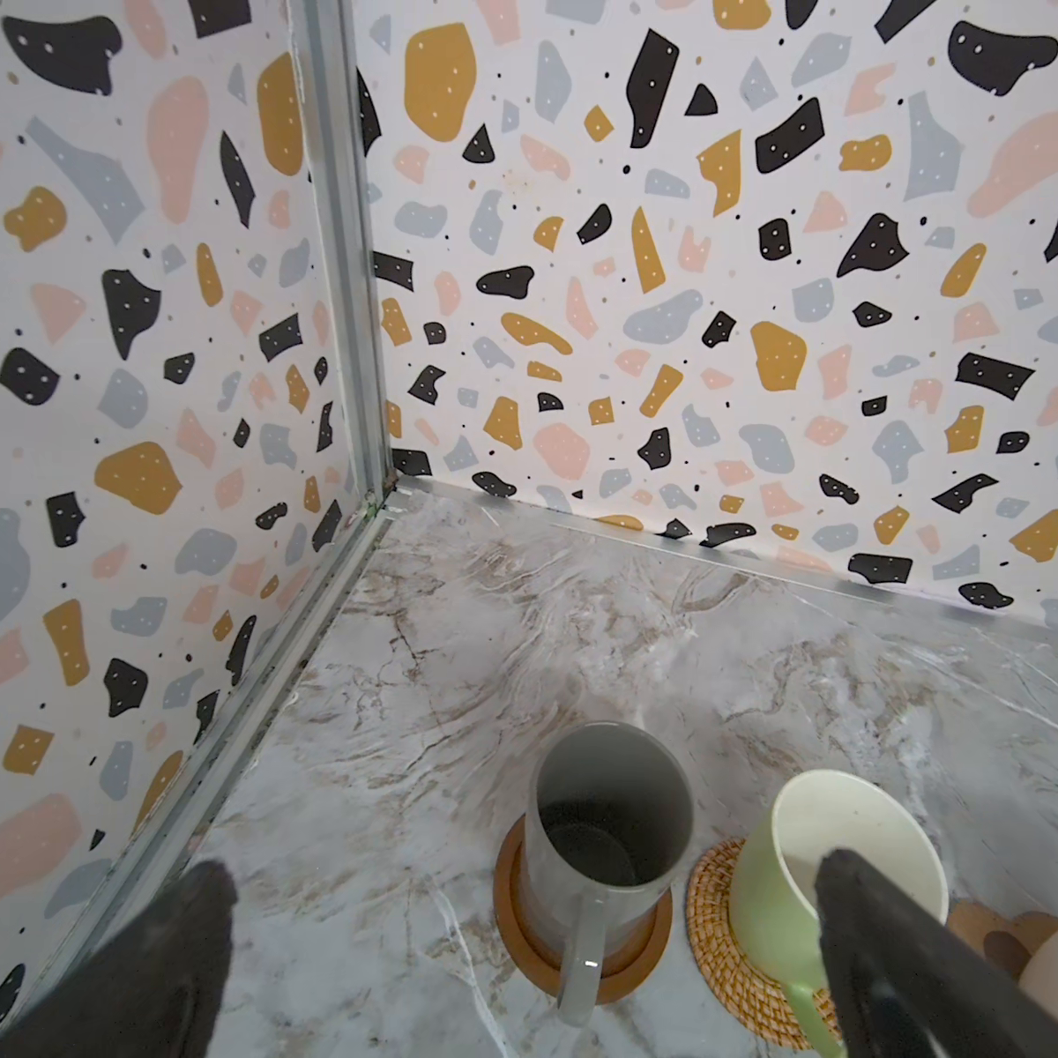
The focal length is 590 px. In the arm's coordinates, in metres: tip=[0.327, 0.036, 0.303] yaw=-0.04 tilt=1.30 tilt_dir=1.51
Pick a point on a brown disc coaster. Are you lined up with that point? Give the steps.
Brown disc coaster: pixel (638, 957)
Going straight down, the gripper lands: below the picture
Error right in the picture ≈ 0.092 m
Error up in the picture ≈ 0.076 m
Picture right, in the arm's axes = (cos(yaw), sin(yaw)) = (cos(-0.04), sin(-0.04)) = (0.999, -0.040)
Picture up, in the arm's axes = (-sin(yaw), cos(yaw)) = (0.040, 0.999)
Move = error right × picture right + error up × picture up = 0.092 × (0.999, -0.040) + 0.076 × (0.040, 0.999) = (0.095, 0.072) m
New position = tip + move = (0.327, 0.036) + (0.095, 0.072) = (0.422, 0.108) m
Length of the move = √(0.095² + 0.072²) = 0.119 m
Lined up (within 0.02 m)? 0.119 ≥ 0.02, so no
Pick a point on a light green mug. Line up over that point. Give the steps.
Light green mug: pixel (766, 897)
Going straight down, the gripper lands: below the picture
Error right in the picture ≈ 0.143 m
Error up in the picture ≈ 0.080 m
Picture right, in the arm's axes = (cos(yaw), sin(yaw)) = (cos(-0.04), sin(-0.04)) = (0.999, -0.040)
Picture up, in the arm's axes = (-sin(yaw), cos(yaw)) = (0.040, 0.999)
Move = error right × picture right + error up × picture up = 0.143 × (0.999, -0.040) + 0.080 × (0.040, 0.999) = (0.146, 0.074) m
New position = tip + move = (0.327, 0.036) + (0.146, 0.074) = (0.473, 0.110) m
Length of the move = √(0.146² + 0.074²) = 0.164 m
Lined up to begin with (within 0.02 m)? 0.164 ≥ 0.02, so no
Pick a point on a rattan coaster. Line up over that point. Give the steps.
Rattan coaster: pixel (719, 935)
Going straight down, the gripper lands: below the picture
Error right in the picture ≈ 0.145 m
Error up in the picture ≈ 0.088 m
Picture right, in the arm's axes = (cos(yaw), sin(yaw)) = (cos(-0.04), sin(-0.04)) = (0.999, -0.040)
Picture up, in the arm's axes = (-sin(yaw), cos(yaw)) = (0.040, 0.999)
Move = error right × picture right + error up × picture up = 0.145 × (0.999, -0.040) + 0.088 × (0.040, 0.999) = (0.148, 0.082) m
New position = tip + move = (0.327, 0.036) + (0.148, 0.082) = (0.475, 0.118) m
Length of the move = √(0.148² + 0.082²) = 0.169 m
Lined up to begin with (within 0.02 m)? 0.169 ≥ 0.02, so no
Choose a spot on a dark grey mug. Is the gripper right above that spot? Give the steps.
Dark grey mug: pixel (609, 825)
Going straight down, the gripper lands: below the picture
Error right in the picture ≈ 0.078 m
Error up in the picture ≈ 0.136 m
Picture right, in the arm's axes = (cos(yaw), sin(yaw)) = (cos(-0.04), sin(-0.04)) = (0.999, -0.040)
Picture up, in the arm's axes = (-sin(yaw), cos(yaw)) = (0.040, 0.999)
Move = error right × picture right + error up × picture up = 0.078 × (0.999, -0.040) + 0.136 × (0.040, 0.999) = (0.083, 0.133) m
New position = tip + move = (0.327, 0.036) + (0.083, 0.133) = (0.410, 0.169) m
Length of the move = √(0.083² + 0.133²) = 0.157 m
Lined up (within 0.02 m)? 0.157 ≥ 0.02, so no
